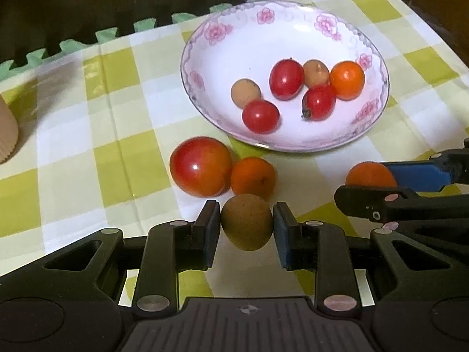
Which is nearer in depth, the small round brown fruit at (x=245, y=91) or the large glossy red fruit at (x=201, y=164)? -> large glossy red fruit
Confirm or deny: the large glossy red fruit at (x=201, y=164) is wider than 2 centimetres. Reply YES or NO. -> YES
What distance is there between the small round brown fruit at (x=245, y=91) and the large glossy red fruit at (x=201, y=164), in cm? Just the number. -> 7.6
